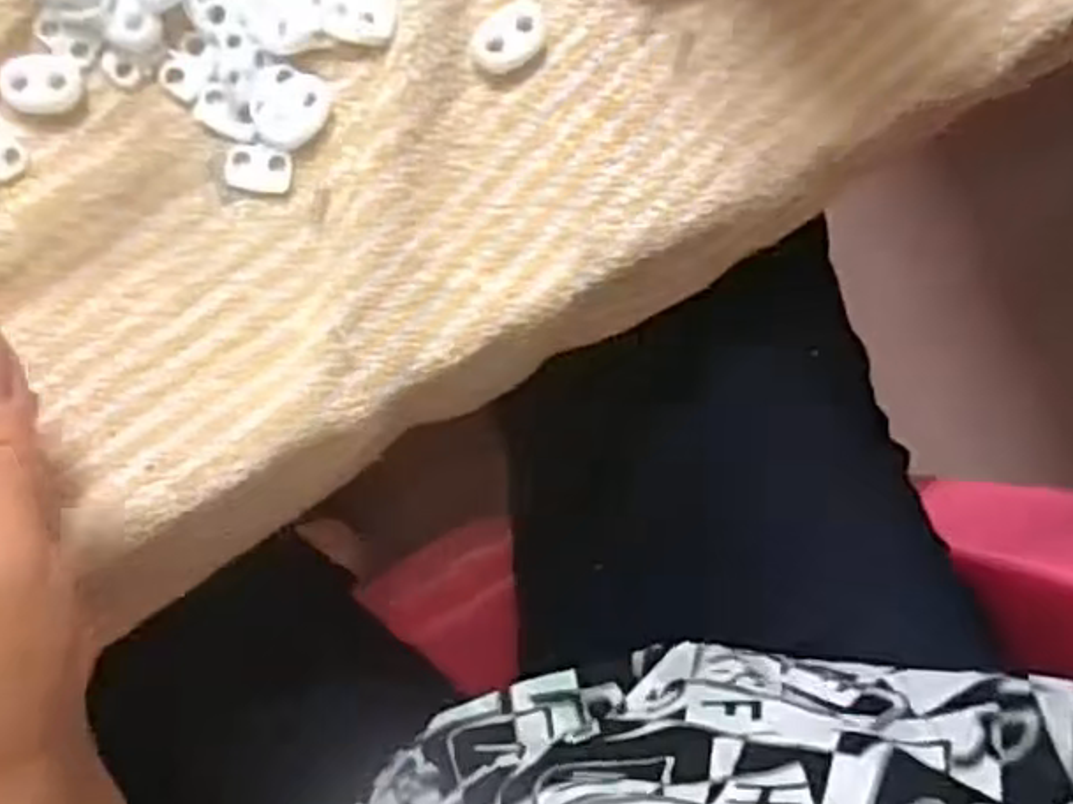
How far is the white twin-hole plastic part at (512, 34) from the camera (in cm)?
31.2
